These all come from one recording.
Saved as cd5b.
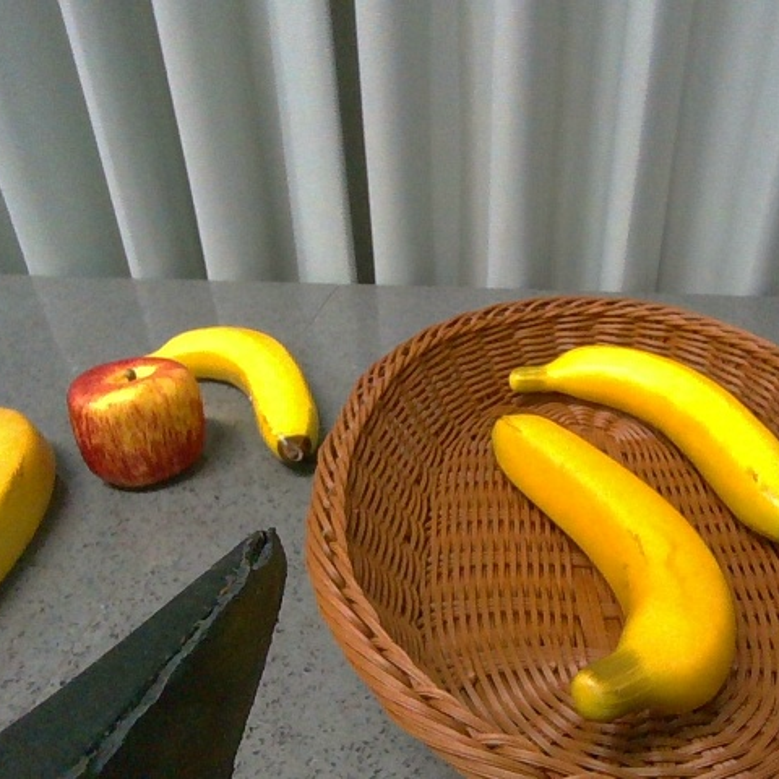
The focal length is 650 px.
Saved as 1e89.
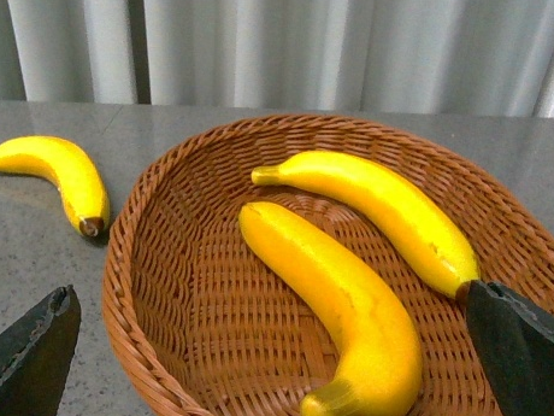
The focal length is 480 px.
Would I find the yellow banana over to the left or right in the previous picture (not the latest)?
left
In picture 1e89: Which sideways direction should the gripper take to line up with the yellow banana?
right
